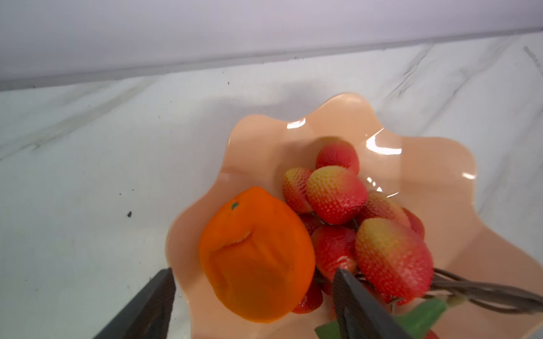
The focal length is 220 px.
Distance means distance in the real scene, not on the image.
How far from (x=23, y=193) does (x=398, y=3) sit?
0.48 meters

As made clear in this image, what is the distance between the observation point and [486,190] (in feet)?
0.84

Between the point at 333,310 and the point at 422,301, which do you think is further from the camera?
the point at 333,310

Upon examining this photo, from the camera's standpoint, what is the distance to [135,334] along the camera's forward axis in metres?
0.07

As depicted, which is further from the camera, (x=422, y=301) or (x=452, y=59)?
(x=452, y=59)

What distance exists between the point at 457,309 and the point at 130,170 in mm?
310

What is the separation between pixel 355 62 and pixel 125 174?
12.30 inches

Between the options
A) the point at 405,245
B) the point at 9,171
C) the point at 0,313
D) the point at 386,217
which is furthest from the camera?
the point at 9,171

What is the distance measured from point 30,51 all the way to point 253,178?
0.31 m

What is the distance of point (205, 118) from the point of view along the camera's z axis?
9.73 inches

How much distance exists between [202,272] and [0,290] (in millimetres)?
191

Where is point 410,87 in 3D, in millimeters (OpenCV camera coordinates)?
(180, -100, 291)

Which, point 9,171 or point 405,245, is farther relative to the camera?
point 9,171

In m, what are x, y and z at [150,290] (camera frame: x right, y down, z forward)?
(-0.044, 0.041, 0.078)

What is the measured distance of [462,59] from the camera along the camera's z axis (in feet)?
1.04

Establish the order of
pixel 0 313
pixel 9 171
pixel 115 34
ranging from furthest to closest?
1. pixel 115 34
2. pixel 9 171
3. pixel 0 313

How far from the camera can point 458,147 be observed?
184mm

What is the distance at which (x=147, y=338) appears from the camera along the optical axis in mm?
75

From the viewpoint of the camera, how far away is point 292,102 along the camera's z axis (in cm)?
26.6

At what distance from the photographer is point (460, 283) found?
127 mm

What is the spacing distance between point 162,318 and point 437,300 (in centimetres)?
13.0

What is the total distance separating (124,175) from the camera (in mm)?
217

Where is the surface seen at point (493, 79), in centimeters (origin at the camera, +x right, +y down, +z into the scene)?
(29.8, -11.4, 30.9)
